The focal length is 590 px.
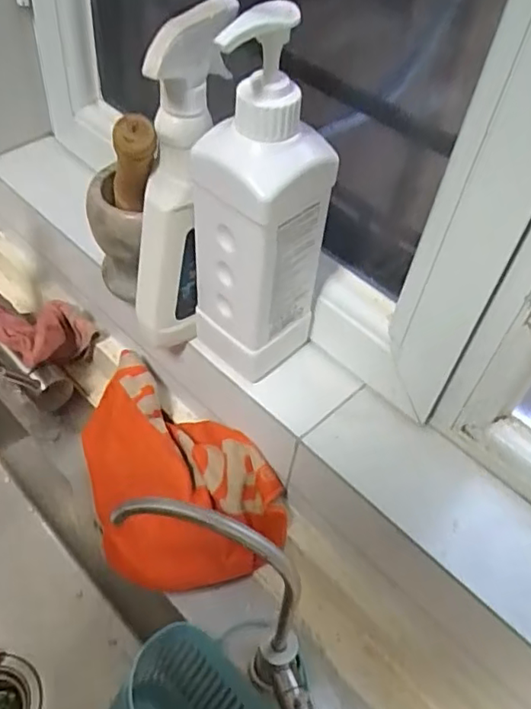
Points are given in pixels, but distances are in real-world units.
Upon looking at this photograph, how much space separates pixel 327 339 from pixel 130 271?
19.2 centimetres

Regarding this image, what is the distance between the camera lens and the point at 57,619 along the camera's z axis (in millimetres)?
726

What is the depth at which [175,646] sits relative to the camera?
52.5 cm

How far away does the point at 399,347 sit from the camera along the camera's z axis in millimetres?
472

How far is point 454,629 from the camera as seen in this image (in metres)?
0.488

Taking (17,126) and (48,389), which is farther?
(17,126)

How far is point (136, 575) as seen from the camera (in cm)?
56.3

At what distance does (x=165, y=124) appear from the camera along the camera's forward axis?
40.1 centimetres

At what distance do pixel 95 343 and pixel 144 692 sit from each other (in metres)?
0.356

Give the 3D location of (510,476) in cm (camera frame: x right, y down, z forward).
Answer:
(19.6, 9.7, 47.3)

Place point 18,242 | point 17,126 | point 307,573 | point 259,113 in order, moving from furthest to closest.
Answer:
point 17,126, point 18,242, point 307,573, point 259,113

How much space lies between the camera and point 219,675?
505 millimetres

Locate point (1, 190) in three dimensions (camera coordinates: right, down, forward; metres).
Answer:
(-0.315, -0.195, 0.705)

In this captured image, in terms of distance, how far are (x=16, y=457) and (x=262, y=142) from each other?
618mm

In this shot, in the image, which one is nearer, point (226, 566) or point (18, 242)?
point (226, 566)

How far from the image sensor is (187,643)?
519 millimetres

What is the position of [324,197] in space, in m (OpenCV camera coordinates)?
(0.042, -0.111, 0.418)

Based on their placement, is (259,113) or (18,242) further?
(18,242)

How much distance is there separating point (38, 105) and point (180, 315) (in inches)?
20.97

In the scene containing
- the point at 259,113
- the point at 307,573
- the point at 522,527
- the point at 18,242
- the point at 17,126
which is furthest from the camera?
the point at 17,126

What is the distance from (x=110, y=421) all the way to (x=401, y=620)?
12.86 inches

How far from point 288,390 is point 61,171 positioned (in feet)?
1.279

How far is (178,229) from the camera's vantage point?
457 millimetres
